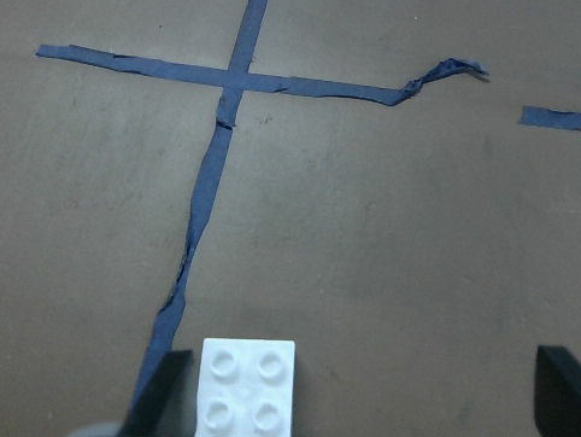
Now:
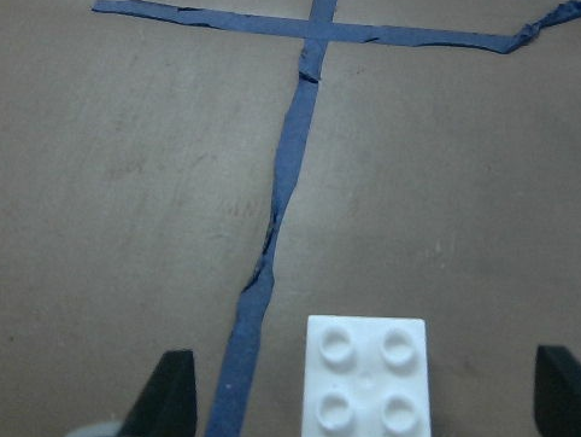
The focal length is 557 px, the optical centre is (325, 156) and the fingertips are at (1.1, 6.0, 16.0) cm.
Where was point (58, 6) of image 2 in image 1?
[6, 50]
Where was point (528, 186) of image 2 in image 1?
[397, 224]
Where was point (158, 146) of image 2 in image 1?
[92, 185]
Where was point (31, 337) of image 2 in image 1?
out of view
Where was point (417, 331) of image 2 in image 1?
[287, 351]
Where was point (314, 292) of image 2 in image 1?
[216, 314]
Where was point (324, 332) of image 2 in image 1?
[215, 352]
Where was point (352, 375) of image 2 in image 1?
[234, 386]
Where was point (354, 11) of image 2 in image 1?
[268, 62]
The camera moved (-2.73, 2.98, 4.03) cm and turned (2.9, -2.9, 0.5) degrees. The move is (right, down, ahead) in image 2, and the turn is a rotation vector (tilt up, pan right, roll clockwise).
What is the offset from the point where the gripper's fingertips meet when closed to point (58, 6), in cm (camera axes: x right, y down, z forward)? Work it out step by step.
Match in image 1: (6, 50)
Lens distortion: small
Without the rotation = (6, 50) rotated by (-2.9, 2.9, -0.5) degrees = (44, 84)
Parallax in y = 84 - 6 = 78 px
Pixels from centre = 84 - 156 = -72 px
Depth = (focal length × move down - pixels from centre × move ahead) / parallax = (557 × 2.98 - (-72) × 4.03) / 78 = (1659.86 - (-290.16)) / 78 = 1950.02 / 78 = 25.0 cm
Right of the camera = (x - centre x) × depth / focal length = (58 - 325) × 25.0 / 557 = -12.0 cm
Down from the camera = (y - centre y) × depth / focal length = (6 - 156) × 25.0 / 557 = -6.7 cm
Offset = (right, down, depth) - fingertips = (-12.0, -6.7, 25.0) - (1.1, 6.0, 16.0) = (-13.1, -12.7, 9.0) cm
If I closed now, would that point be between the fingertips? no
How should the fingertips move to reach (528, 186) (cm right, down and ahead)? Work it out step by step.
Match in image 1: (397, 224)
Lens distortion: small
Without the rotation = (397, 224) rotated by (-2.9, 2.9, -0.5) degrees = (427, 253)
Parallax in x = 427 - 528 = -101 px
Pixels from centre = 427 - 325 = 102 px
Depth = (focal length × move right - pixels from centre × move ahead) / parallax = (557 × (-2.73) - 102 × 4.03) / (-101) = (-1520.61 - 411.06) / (-101) = -1931.67 / (-101) = 19.1 cm
Right of the camera = (x - centre x) × depth / focal length = (528 - 325) × 19.1 / 557 = 7.0 cm
Down from the camera = (y - centre y) × depth / focal length = (186 - 156) × 19.1 / 557 = 1.0 cm
Offset = (right, down, depth) - fingertips = (7.0, 1.0, 19.1) - (1.1, 6.0, 16.0) = (5.9, -5.0, 3.1) cm
If I closed now, would that point be between the fingertips? no
